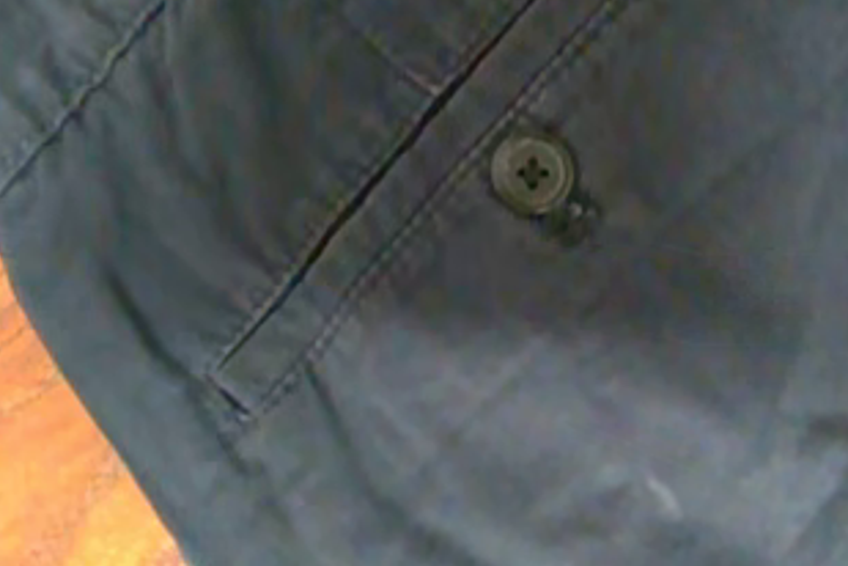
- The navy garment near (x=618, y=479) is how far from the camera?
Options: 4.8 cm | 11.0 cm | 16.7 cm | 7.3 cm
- 16.7 cm
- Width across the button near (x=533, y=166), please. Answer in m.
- 0.015 m
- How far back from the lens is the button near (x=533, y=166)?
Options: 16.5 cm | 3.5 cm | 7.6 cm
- 16.5 cm
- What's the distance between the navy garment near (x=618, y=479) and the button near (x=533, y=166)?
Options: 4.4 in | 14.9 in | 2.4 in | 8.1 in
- 2.4 in
